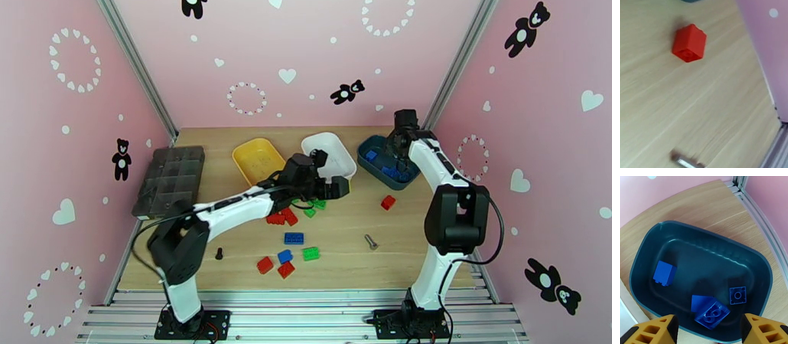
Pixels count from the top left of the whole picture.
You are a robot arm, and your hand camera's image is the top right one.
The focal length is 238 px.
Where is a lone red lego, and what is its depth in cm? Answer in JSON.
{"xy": [689, 42], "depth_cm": 30.8}
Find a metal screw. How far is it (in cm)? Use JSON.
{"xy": [689, 163], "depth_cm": 28.0}
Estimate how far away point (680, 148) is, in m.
0.29
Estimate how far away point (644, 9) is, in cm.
30.2
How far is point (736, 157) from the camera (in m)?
0.38
